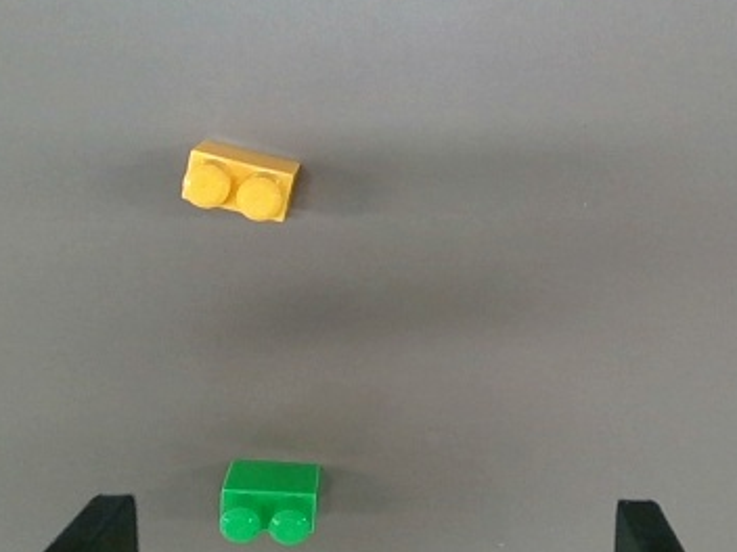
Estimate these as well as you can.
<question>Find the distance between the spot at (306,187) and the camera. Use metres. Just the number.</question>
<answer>0.529</answer>
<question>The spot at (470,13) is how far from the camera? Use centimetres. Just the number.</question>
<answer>49.2</answer>
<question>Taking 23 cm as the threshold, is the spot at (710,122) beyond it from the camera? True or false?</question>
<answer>True</answer>
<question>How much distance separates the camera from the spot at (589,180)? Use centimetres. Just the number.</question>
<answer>52.6</answer>
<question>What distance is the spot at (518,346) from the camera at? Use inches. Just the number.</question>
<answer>22.2</answer>
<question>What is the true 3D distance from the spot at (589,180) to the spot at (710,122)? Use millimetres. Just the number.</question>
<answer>89</answer>
